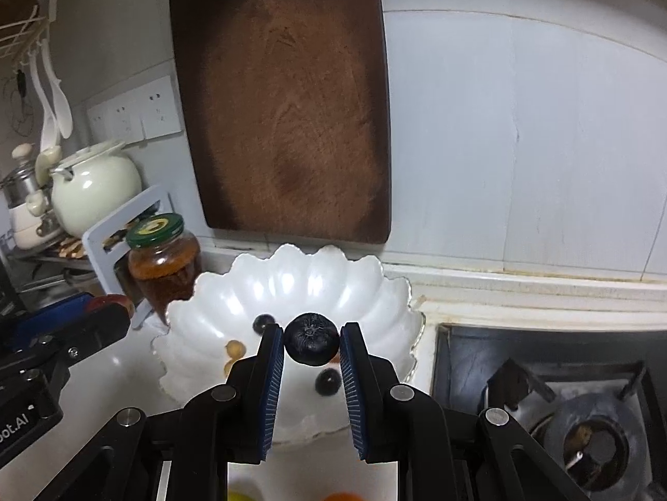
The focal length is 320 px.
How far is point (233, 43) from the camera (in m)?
0.309
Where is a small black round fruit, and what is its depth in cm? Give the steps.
Location: (310, 337)
Edges: (291, 321), (331, 358)
Apparent size = sqrt((331 - 291)^2 + (358 - 321)^2) = 54 px
True size: about 2.1 cm
Depth = focal length * true size / apparent size = 320 * 2.1 / 54 = 12.4 cm
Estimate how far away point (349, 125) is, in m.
0.318
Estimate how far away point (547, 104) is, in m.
0.249
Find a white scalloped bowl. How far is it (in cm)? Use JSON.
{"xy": [285, 286], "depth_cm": 42.9}
